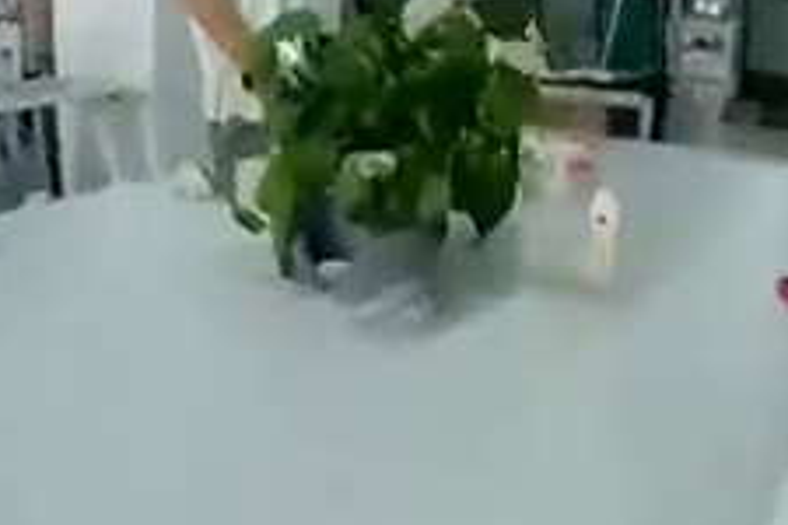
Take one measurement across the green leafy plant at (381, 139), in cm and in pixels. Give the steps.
Real span ~ 25.1 cm
Edge pixels: (269, 142), (518, 136)
Span in pixels = sqrt((518 - 269)**2 + (142 - 136)**2) = 249 px
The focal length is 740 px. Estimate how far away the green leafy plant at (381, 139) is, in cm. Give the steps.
Depth = focal length * real span / span in pixels = 740 * 25.1 / 249 = 74.6 cm
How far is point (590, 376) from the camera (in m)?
0.574
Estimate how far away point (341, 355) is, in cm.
59.0
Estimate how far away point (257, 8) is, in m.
1.456
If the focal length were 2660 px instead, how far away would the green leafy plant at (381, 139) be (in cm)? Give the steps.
Depth = focal length * real span / span in pixels = 2660 * 25.1 / 249 = 268.1 cm
